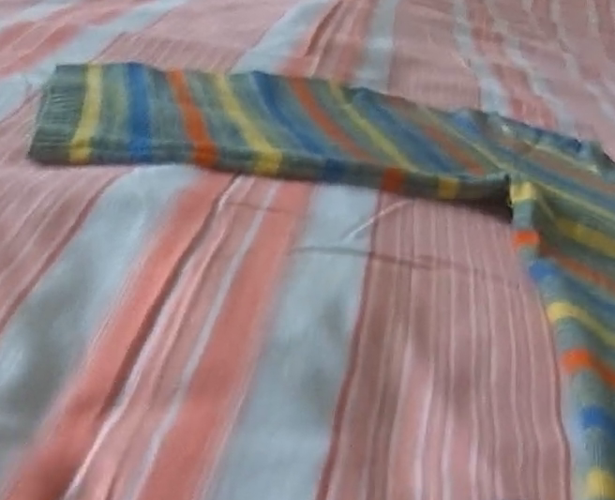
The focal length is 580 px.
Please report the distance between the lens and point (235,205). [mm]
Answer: About 230 mm.
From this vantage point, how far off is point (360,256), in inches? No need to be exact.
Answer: It's roughly 9 in from the lens.
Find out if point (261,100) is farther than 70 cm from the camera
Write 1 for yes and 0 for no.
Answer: 0
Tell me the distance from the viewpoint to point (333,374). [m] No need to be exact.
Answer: About 0.17 m from the camera.
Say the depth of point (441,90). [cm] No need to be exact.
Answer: The camera is 44 cm from point (441,90).
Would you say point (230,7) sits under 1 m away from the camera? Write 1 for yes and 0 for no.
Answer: 1
